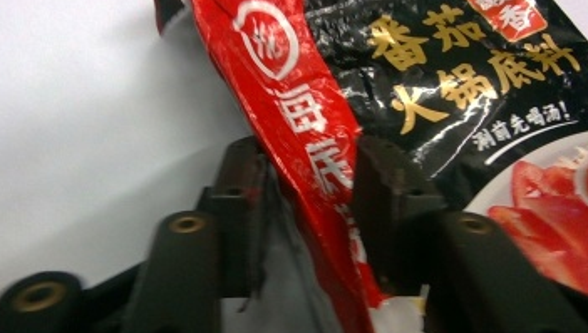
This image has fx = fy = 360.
(1) is the soup-base packet located at (438, 81) behind pixel (314, 139) depth-wise
Solution: yes
(2) Is distance camera to pixel (406, 138) smaller than 23 cm?
Solution: yes
(3) Has pixel (57, 139) got more than 20 cm of space between it and the camera?
Solution: no
(4) Tell me how far into the scene pixel (226, 19) sits, measured from the camera. Report lengths in centimetres.
Solution: 9.1 cm
(5) distance from camera to pixel (265, 4)? Report lengths in centimetres.
Solution: 9.5 cm
(6) At what distance from the camera does pixel (355, 188) appear? Report lengths in centimetres.
Solution: 8.8 cm
(7) I'm wondering how far pixel (57, 139) is from the soup-base packet located at (438, 81). Report lengths in centimetres.
Solution: 12.1 cm
(8) How far is pixel (355, 275) from me, looking through this camera? Report lengths in centimetres.
Solution: 8.3 cm
